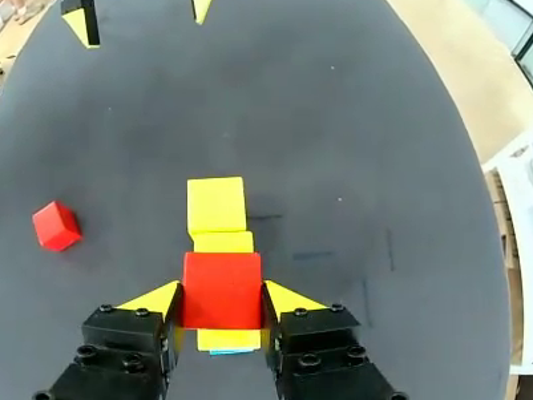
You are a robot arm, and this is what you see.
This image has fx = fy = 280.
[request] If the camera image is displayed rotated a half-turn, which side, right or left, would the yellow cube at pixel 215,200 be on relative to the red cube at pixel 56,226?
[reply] left
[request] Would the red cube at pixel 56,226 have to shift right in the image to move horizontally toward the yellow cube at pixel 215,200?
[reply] yes
